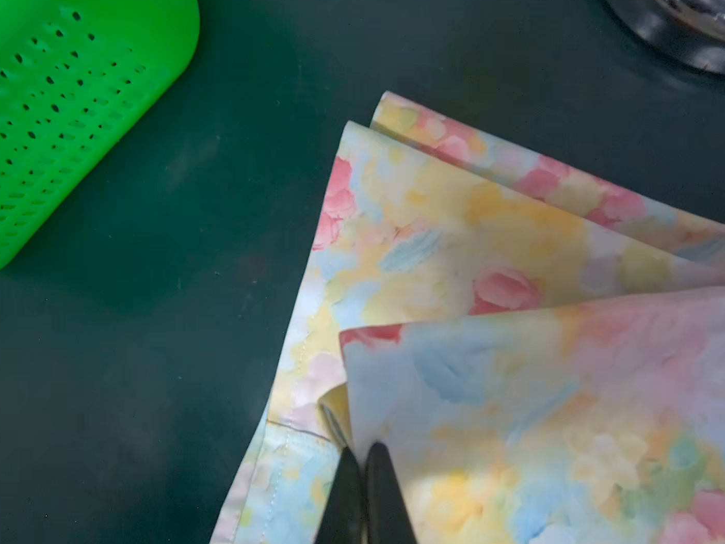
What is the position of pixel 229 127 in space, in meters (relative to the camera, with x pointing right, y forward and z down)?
(-0.071, 0.184, -0.072)

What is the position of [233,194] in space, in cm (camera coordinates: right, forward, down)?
(-6.9, 18.3, -3.8)

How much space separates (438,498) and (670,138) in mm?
172

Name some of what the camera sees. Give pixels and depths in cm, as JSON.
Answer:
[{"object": "green basket", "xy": [13, 128], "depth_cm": 13.5}]

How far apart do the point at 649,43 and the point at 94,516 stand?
0.361 metres

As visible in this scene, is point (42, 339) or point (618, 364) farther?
point (42, 339)

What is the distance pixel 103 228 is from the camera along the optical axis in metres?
0.194

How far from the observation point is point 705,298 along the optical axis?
12.1 centimetres

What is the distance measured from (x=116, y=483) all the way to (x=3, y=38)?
0.201 meters

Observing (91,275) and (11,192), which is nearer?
(11,192)

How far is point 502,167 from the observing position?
158mm

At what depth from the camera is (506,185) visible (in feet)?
0.517

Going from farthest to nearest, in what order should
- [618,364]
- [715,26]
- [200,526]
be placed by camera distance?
[200,526] → [715,26] → [618,364]

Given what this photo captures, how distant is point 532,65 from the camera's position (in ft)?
0.541

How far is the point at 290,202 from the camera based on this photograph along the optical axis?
179mm

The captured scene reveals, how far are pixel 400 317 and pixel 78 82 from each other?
0.544 feet

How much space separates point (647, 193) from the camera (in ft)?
0.517

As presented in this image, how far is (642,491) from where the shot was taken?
0.424 feet
